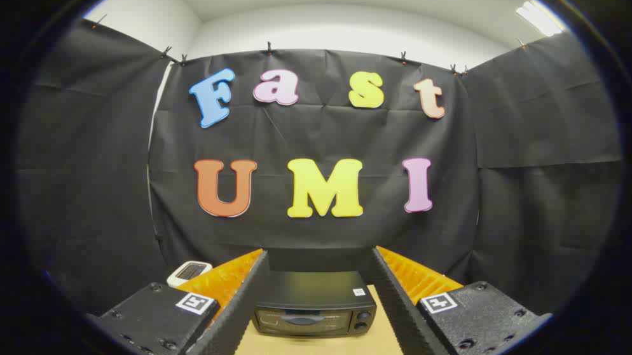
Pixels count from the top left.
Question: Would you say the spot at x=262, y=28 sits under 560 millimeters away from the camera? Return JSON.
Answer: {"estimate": false}

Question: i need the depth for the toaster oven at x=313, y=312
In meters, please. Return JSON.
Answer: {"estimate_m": 0.40}

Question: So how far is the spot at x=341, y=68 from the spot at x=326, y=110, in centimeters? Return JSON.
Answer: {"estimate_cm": 36}

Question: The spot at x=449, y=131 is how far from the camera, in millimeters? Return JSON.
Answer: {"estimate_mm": 1025}

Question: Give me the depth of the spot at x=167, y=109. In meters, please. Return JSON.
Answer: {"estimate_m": 0.91}

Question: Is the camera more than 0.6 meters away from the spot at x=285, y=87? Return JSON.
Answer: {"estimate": true}

